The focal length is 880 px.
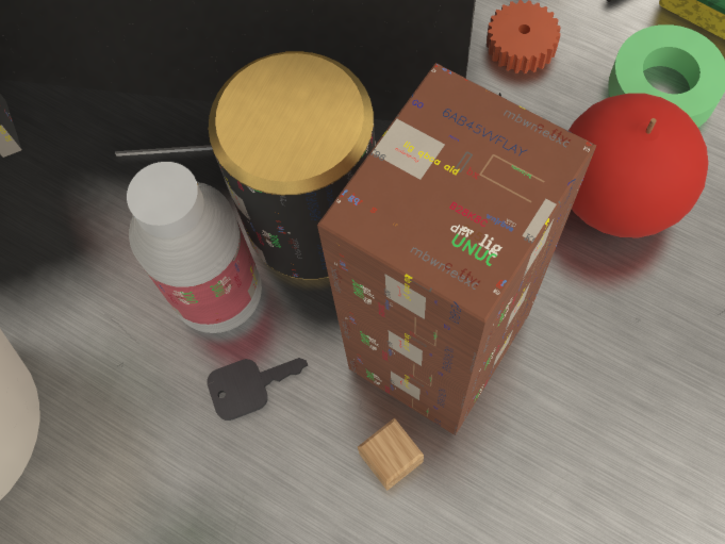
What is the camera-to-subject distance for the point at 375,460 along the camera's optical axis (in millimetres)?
418

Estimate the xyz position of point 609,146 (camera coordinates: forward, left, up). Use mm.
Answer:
(426, -120, 61)

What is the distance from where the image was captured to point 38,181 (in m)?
0.508

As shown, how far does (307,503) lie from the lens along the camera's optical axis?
1.424ft

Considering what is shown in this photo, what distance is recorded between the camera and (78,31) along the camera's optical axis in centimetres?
47.5

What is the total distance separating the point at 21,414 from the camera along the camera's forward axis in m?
0.420

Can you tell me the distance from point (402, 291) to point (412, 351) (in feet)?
0.210

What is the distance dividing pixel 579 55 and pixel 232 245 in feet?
0.832

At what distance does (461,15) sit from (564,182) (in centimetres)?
15.4

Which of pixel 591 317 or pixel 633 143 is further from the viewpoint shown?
pixel 591 317

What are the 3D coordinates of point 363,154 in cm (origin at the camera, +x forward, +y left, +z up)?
(38.6, 0.0, 5.2)

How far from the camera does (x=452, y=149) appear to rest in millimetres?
298

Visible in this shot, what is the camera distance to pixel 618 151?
1.390ft

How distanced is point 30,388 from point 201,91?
192mm

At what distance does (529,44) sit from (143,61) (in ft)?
0.729

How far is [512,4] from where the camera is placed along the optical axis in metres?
0.521

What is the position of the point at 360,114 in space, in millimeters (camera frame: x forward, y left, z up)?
(387, 1, 70)

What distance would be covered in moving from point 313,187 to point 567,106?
202 millimetres

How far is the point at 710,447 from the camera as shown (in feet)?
1.427
